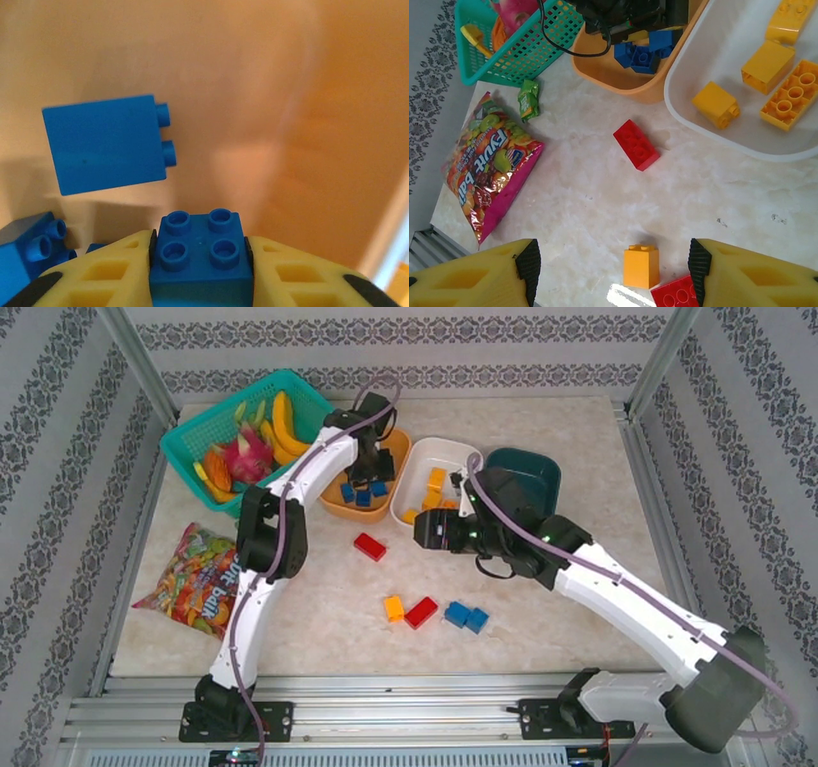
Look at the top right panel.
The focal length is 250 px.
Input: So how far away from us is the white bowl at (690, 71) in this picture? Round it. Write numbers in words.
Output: twenty-nine centimetres
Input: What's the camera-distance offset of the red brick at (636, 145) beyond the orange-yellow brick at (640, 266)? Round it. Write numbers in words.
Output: five centimetres
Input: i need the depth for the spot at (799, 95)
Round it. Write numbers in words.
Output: twenty-five centimetres
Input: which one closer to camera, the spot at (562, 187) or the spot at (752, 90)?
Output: the spot at (752, 90)
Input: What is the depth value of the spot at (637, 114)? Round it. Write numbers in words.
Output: thirty-six centimetres
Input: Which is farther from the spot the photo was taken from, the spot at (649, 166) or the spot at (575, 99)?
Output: the spot at (575, 99)
